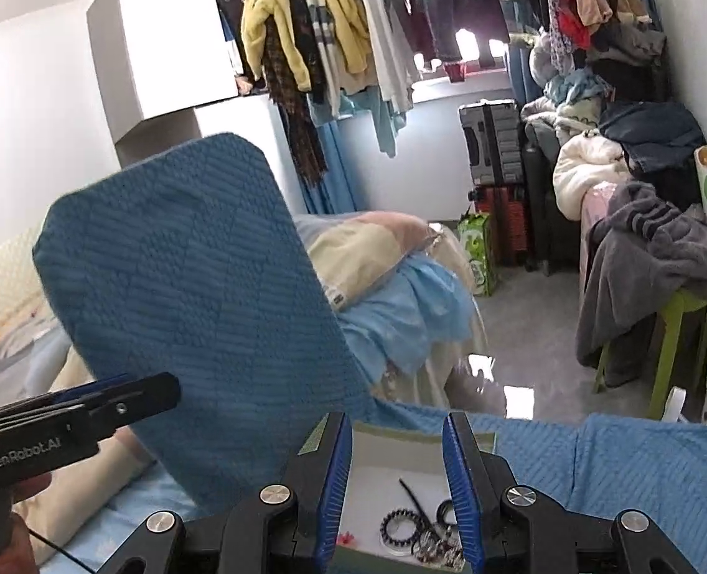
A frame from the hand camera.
How far is the spot at pixel <478, 407> away from the spot at pixel <291, 182>, in meters? A rough figure will do. 2.2
Which is nearer to us in this shot, the spot at pixel <291, 182> or the spot at pixel <482, 201>? spot at pixel <482, 201>
Between the spot at pixel <603, 150> and the spot at pixel <328, 207>, which is nearer the lens? spot at pixel <603, 150>
What's the distance from my viewpoint to the spot at pixel <478, 407>, in meters? A rough figure will do. 1.1
Now find how far the spot at pixel <96, 500> is from the spot at pixel <482, 201>. Use meters. A rough figure will do. 1.8
Can you measure the spot at pixel <199, 106> to the spot at pixel <328, 207>, in meters? A rough figure will do. 1.2
How far into the scene is the spot at pixel <199, 106>, counting from the camera, in meters? A rough figure will do. 2.0
